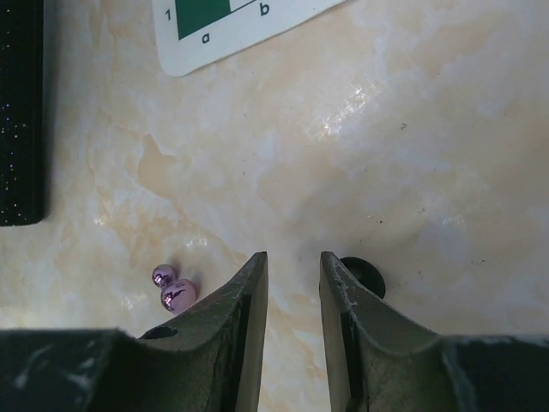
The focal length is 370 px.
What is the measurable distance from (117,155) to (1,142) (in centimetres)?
8.5

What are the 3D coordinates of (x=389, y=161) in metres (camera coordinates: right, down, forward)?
(0.046, -0.018, 0.147)

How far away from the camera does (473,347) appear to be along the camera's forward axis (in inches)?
1.26

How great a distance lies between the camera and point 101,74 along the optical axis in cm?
25.0

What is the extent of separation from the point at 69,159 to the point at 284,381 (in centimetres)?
21.1

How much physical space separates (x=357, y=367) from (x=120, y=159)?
0.715 feet

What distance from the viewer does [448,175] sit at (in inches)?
5.27

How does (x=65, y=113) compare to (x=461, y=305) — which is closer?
(x=461, y=305)

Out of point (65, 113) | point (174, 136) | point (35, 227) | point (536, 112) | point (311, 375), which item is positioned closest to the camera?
point (536, 112)

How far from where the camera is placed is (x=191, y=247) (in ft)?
0.68

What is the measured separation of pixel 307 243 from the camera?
0.17m

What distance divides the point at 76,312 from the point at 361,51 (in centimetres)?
25.0

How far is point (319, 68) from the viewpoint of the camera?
0.536 feet

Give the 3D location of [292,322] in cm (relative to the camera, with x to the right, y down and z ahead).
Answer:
(0.9, 5.4, 17.2)

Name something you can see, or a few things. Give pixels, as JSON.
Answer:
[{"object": "black earbud", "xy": [364, 276]}]

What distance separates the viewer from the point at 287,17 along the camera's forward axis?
17.2 centimetres

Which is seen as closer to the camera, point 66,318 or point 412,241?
point 412,241

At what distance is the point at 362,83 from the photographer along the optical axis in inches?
6.01
